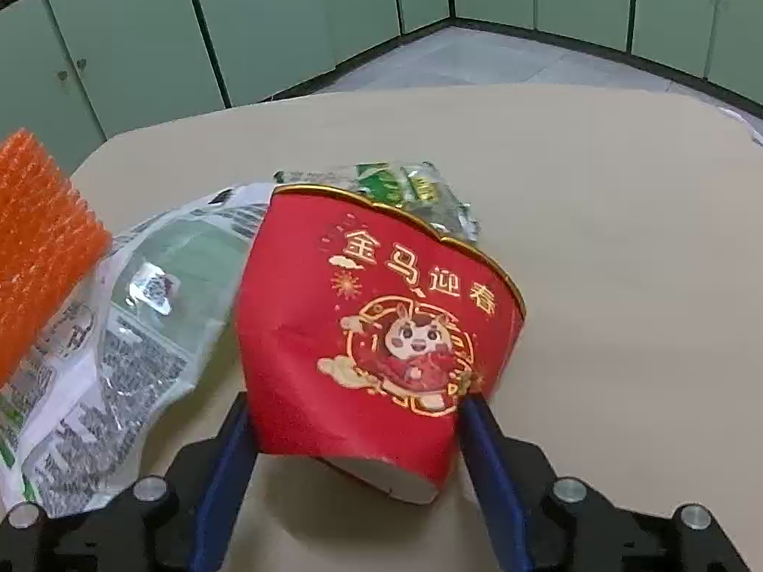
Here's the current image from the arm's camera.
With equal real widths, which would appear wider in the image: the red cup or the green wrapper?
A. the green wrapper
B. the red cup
B
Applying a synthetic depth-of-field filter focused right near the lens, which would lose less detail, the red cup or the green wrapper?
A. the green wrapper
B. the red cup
B
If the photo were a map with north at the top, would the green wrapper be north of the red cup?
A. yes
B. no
A
